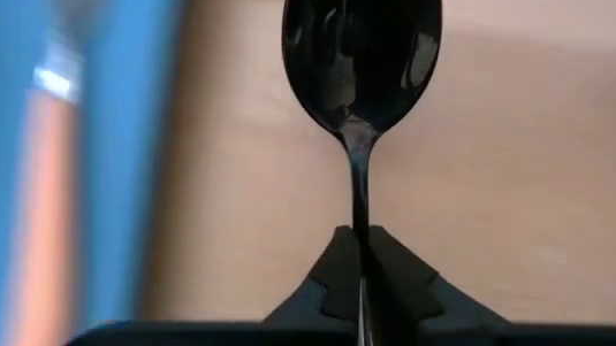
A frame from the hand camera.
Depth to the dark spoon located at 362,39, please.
0.100 metres from the camera.

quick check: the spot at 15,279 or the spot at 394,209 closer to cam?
The spot at 394,209 is nearer the lens.

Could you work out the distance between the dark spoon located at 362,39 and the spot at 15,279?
About 0.169 metres apart.

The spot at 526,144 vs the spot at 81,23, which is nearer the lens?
I'd say the spot at 526,144.

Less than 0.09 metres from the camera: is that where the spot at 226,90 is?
nope

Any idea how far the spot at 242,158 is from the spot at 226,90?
About 0.027 metres, straight-line.

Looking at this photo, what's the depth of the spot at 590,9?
It's about 0.124 metres away.

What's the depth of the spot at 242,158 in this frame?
It's 0.143 metres away.

